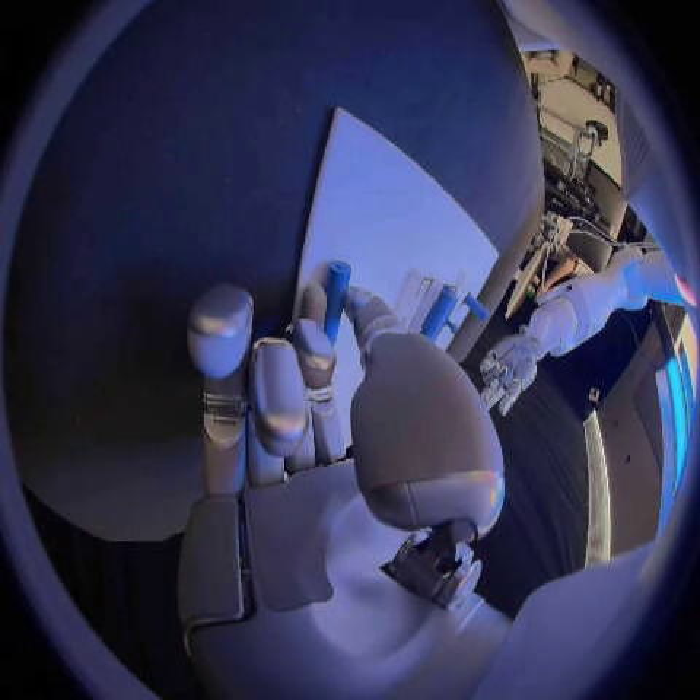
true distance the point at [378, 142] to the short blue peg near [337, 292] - 8.0 cm
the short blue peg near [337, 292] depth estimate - 12.4 cm
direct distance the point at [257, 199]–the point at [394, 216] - 9.6 cm
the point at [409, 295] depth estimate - 19.2 cm
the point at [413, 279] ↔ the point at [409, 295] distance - 1.4 cm
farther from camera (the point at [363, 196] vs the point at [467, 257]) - the point at [467, 257]
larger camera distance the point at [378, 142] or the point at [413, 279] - the point at [413, 279]
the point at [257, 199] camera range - 8.1 cm
